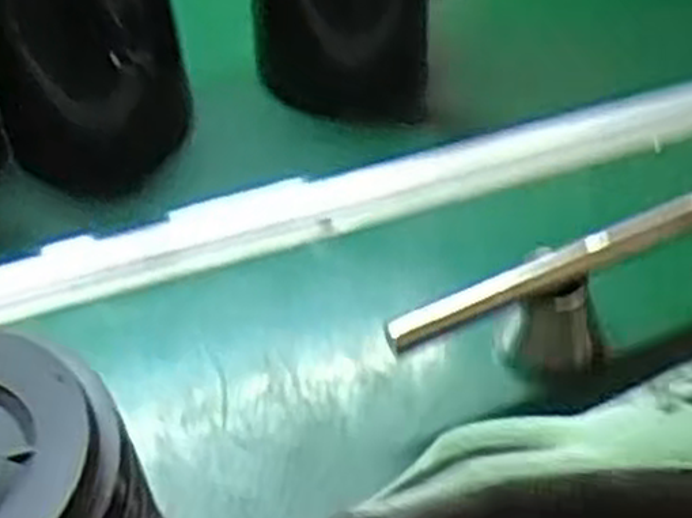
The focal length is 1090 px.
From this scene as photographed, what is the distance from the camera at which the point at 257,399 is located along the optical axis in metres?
0.620

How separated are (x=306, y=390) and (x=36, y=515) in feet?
0.858

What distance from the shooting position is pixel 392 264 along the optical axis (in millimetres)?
716

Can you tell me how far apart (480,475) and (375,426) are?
35.4 cm

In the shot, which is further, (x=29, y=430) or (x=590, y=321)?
(x=590, y=321)

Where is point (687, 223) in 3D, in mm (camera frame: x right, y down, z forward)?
(197, -20, 624)

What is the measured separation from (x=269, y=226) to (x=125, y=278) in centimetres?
9.6

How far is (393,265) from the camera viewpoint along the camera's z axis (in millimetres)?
717

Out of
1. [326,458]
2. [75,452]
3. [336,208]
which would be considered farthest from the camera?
[336,208]

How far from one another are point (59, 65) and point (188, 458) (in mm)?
285

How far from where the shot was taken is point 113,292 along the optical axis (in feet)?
2.209

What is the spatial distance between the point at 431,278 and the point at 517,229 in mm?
69

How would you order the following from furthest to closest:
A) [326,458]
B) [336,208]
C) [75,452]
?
[336,208]
[326,458]
[75,452]

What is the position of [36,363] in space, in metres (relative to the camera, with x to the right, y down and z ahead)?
(-0.116, 0.039, 0.416)

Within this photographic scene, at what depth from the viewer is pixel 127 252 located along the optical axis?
68.5 centimetres

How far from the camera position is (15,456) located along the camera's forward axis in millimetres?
398

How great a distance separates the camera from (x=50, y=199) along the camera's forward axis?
2.390 ft

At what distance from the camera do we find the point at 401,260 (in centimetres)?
71.9

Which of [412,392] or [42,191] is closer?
[412,392]

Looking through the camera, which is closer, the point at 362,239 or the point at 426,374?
the point at 426,374

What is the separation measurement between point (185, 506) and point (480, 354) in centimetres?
18.3

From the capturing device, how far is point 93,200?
2.432 ft

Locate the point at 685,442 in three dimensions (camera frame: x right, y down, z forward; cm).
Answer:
(8.3, 4.4, 26.6)
